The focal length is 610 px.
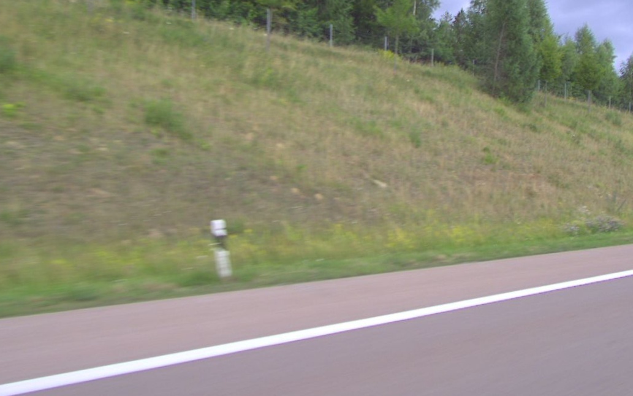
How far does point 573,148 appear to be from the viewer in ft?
122

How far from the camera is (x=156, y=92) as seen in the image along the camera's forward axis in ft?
69.3

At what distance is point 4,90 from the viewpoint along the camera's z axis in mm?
17101

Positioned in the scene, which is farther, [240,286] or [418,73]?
[418,73]

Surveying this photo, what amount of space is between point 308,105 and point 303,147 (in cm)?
474

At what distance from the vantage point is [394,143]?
24778 millimetres

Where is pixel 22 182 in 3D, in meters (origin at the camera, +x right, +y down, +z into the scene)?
(-6.46, -0.32, 13.49)

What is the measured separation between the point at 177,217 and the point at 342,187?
251 inches

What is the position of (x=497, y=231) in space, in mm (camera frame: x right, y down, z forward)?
(5327, 940, 17798)

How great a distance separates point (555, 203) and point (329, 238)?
45.0 ft

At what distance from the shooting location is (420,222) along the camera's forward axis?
61.6 feet

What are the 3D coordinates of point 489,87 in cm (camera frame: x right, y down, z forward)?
(1268, -775, 4430)

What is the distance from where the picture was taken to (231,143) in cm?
1935

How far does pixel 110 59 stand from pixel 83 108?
487 cm

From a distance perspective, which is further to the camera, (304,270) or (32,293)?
(304,270)

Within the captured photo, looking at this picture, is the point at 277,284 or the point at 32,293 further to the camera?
the point at 277,284

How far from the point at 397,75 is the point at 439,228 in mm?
19627

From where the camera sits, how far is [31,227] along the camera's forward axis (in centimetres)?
1219

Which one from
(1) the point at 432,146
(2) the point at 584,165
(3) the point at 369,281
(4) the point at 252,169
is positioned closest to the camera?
(3) the point at 369,281

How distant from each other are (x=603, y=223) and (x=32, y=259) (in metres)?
19.4

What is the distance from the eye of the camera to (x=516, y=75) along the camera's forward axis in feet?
142

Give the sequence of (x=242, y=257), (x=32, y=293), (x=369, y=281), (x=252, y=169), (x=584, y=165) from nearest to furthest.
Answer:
(x=32, y=293) → (x=369, y=281) → (x=242, y=257) → (x=252, y=169) → (x=584, y=165)

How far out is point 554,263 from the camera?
41.2ft
